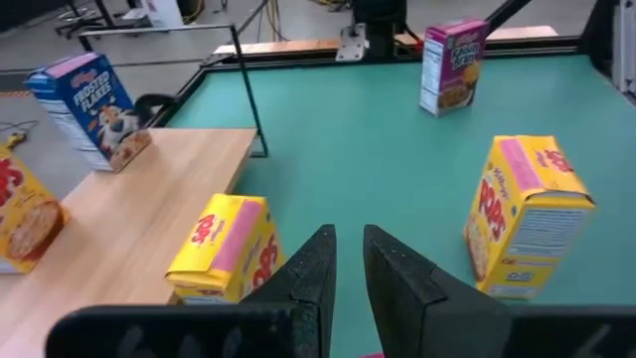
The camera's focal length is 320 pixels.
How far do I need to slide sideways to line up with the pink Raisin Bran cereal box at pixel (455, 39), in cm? Approximately 16.3 cm to the right.
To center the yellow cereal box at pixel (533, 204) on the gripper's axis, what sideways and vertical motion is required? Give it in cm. The gripper should go 12.2 cm to the right and 2.6 cm down.
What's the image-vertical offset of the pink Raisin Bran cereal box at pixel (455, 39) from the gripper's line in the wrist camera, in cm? Target offset 8.8 cm up.
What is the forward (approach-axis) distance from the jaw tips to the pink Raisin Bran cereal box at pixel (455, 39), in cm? About 35.6 cm, forward only.
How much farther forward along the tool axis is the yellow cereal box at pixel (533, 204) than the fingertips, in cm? Looks like 8.6 cm.
